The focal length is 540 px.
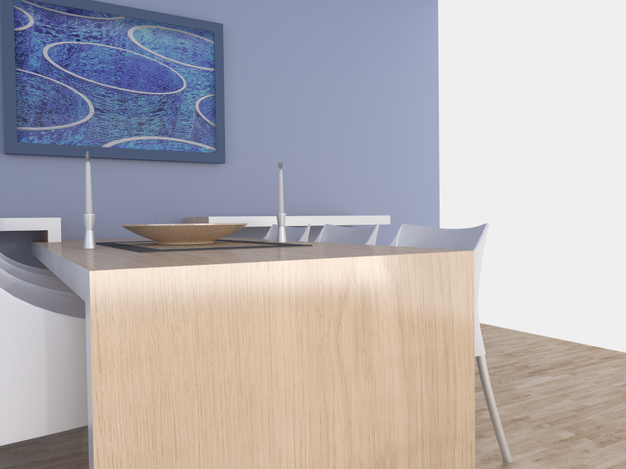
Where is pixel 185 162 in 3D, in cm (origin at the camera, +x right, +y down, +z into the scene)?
(-82, -46, 348)

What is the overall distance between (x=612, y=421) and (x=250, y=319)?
1.73 m

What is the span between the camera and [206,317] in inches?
44.5

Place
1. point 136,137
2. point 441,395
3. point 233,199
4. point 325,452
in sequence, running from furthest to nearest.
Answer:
point 233,199
point 136,137
point 441,395
point 325,452

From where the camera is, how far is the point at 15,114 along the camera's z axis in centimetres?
293

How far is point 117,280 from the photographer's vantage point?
3.41ft

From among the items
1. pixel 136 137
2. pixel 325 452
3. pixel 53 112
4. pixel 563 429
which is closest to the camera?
pixel 325 452

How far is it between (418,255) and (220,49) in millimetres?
2593

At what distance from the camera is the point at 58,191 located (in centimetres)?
311

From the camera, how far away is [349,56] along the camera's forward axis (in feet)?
13.4

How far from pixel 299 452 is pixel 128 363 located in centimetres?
46

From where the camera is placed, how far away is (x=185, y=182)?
3.48m

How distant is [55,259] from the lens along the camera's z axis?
5.36 feet

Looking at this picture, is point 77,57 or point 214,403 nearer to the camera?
point 214,403

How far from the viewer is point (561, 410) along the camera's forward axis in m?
2.27

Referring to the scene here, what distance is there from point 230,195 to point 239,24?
115cm

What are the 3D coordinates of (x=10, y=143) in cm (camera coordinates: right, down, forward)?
(-163, -49, 292)

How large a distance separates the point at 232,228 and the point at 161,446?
1.10 metres

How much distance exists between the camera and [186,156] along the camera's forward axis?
11.2 feet

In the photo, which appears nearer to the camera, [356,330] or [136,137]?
[356,330]

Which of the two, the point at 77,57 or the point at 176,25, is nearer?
the point at 77,57

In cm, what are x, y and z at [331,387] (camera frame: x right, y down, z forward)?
(4, 36, 129)

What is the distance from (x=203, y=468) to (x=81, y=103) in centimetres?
257
